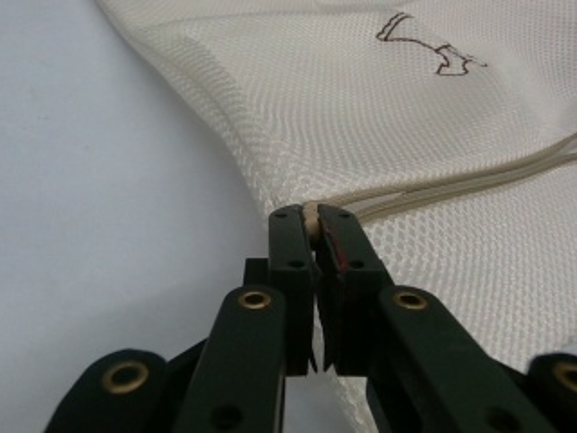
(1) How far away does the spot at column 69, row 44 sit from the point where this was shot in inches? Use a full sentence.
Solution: From the viewpoint of this photo, the spot at column 69, row 44 is 9.8 in away.
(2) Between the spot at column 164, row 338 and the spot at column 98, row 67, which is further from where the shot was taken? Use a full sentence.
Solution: Comparing the spot at column 98, row 67 with the spot at column 164, row 338, the object at greater depth is the spot at column 98, row 67.
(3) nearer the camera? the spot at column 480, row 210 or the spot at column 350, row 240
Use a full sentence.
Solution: When the spot at column 480, row 210 and the spot at column 350, row 240 are compared by distance to the camera, the closer is the spot at column 350, row 240.
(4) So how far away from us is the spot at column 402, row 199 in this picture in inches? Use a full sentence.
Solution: Measured from the camera, the spot at column 402, row 199 is 7.8 in away.
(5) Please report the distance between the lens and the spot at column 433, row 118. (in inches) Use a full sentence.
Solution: The camera is separated from the spot at column 433, row 118 by 10.2 in.
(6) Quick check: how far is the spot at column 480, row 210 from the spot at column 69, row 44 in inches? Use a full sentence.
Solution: As the crow flies, the spot at column 480, row 210 to the spot at column 69, row 44 is 10.7 in.
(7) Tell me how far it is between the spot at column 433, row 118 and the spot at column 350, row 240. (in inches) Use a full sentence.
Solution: The distance from the spot at column 433, row 118 to the spot at column 350, row 240 is 7.8 in.
